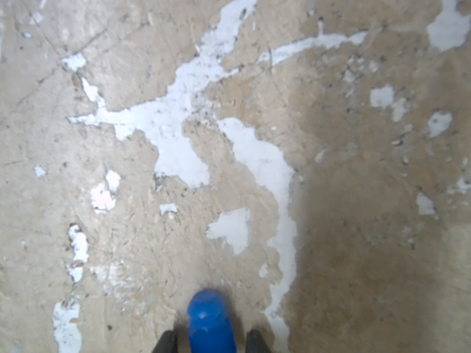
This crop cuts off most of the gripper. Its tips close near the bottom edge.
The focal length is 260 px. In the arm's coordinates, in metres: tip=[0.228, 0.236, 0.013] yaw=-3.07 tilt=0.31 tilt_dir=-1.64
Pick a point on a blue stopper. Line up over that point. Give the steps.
Blue stopper: at (210, 337)
Going straight down, the gripper lands at: (211, 346)
Error right in the image ~ 0.000 m
Error up in the image ~ 0.009 m
Image right, in the arm's axes = (cos(yaw), sin(yaw)) = (cos(-3.07), sin(-3.07)) = (-0.997, -0.072)
Image up, in the arm's axes = (-sin(yaw), cos(yaw)) = (0.072, -0.997)
Move = error right * image right + error up * image up = 0.000 * (-0.997, -0.072) + 0.009 * (0.072, -0.997) = (0.001, -0.009) m
New position = tip + move = (0.228, 0.236) + (0.001, -0.009) = (0.229, 0.227) m
Distance to move = sqrt(0.001**2 + (-0.009)**2) = 0.009 m
Lined up already (within 0.02 m)? 0.009 < 0.02, so yes
